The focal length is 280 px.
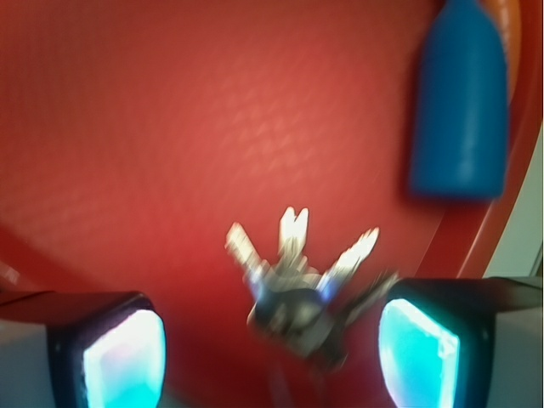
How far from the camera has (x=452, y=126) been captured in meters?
0.094

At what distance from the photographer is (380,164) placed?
0.402ft

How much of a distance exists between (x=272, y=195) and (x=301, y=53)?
0.214 feet

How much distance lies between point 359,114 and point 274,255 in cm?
7.3

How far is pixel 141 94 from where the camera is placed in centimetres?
12.4

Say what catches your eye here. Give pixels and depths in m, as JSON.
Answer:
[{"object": "keys", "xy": [293, 284], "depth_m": 0.122}, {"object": "bottle", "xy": [460, 110], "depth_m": 0.092}]

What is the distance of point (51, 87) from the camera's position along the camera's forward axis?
124 mm

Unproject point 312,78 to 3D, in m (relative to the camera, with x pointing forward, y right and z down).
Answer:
(0.124, 0.024, -0.058)

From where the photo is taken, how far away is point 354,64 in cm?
12.3

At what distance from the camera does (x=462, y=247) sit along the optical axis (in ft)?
0.348

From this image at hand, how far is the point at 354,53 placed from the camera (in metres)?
0.123

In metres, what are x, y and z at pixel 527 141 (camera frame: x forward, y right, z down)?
(0.102, 0.109, -0.027)

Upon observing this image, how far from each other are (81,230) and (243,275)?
0.253 feet

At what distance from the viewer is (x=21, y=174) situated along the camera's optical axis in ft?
0.406

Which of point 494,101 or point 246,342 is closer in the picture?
point 494,101

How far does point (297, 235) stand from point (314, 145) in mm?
40

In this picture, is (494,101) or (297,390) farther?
(297,390)
